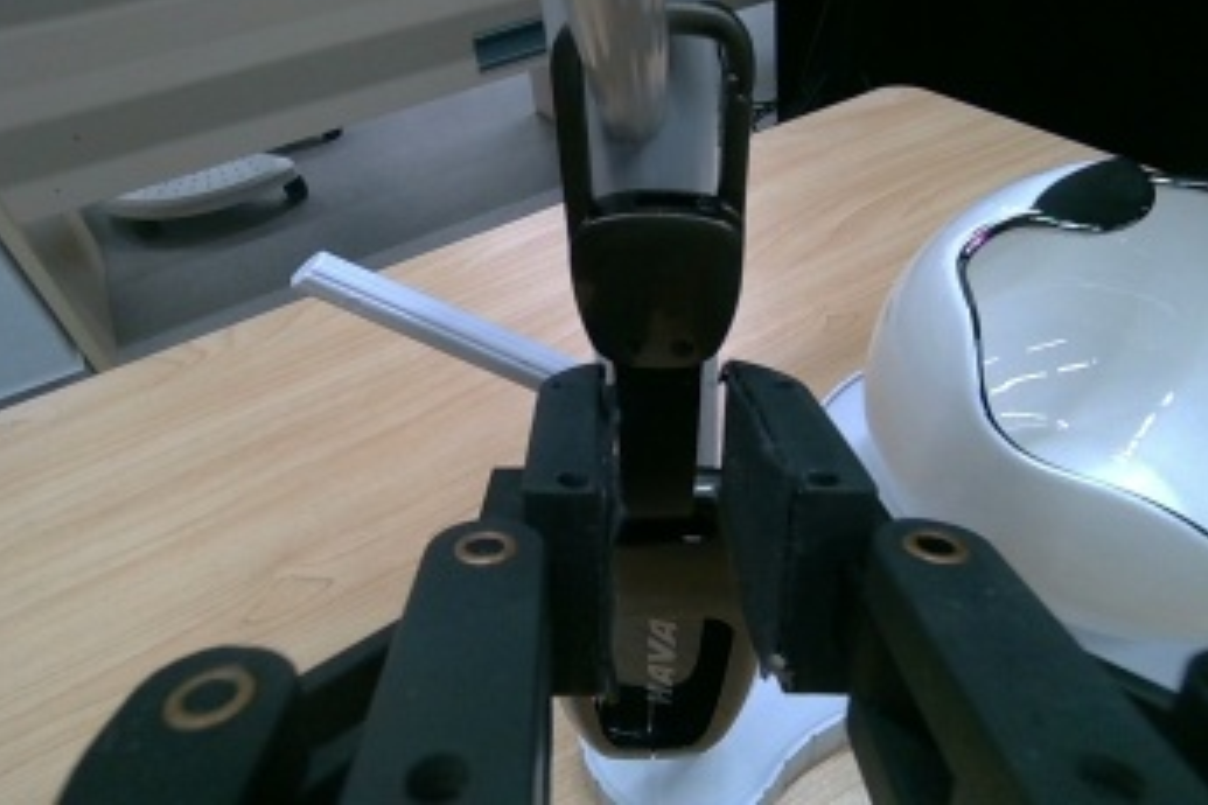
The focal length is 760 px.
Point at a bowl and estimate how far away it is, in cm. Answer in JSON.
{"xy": [1097, 386], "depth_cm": 25.1}
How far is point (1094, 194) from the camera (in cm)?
19.4
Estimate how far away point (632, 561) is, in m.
0.110
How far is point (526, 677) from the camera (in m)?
0.056
